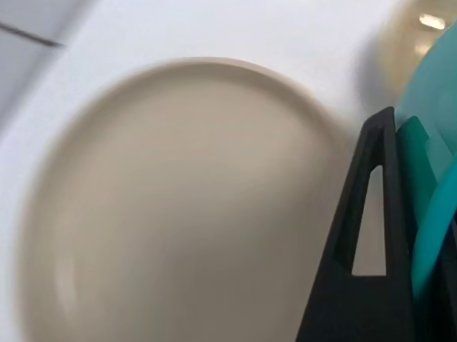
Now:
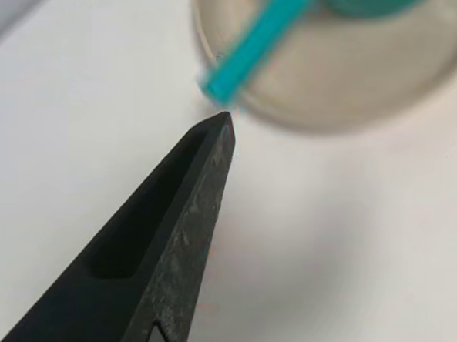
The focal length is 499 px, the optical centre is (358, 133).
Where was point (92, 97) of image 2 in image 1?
out of view
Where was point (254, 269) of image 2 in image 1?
out of view
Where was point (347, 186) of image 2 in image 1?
out of view
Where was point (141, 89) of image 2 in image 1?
out of view
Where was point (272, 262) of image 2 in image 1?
out of view
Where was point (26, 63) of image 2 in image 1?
out of view
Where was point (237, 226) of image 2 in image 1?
out of view
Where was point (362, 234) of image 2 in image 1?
out of view
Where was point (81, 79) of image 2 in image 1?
out of view
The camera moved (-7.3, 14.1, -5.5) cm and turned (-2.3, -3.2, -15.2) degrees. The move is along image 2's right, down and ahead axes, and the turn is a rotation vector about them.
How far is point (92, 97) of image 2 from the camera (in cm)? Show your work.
Match in image 1: out of view, so can't triangulate
Estimated depth ≈ 39.2 cm
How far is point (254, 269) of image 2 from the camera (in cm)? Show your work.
Match in image 1: out of view, so can't triangulate
Estimated depth ≈ 33.2 cm
